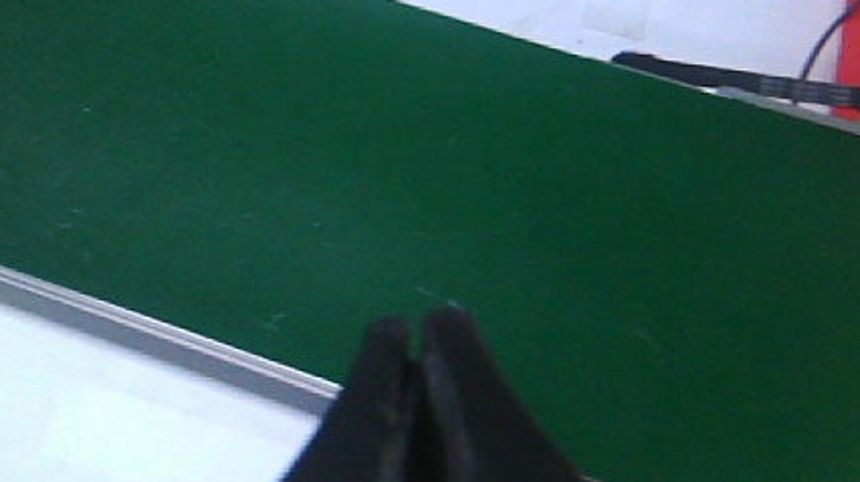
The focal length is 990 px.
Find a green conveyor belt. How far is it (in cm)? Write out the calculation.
Position in the image: (251, 154)
Edge pixels: (274, 358), (384, 1)
Apparent size = √((384 - 274)² + (358 - 1)²) = 374 px
Real size ≈ 14.1 cm
Distance from the camera = focal length · real size / apparent size = 990 · 14.1 / 374 = 37.3 cm
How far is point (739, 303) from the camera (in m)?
0.333
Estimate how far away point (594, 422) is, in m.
0.315
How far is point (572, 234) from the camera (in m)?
0.343
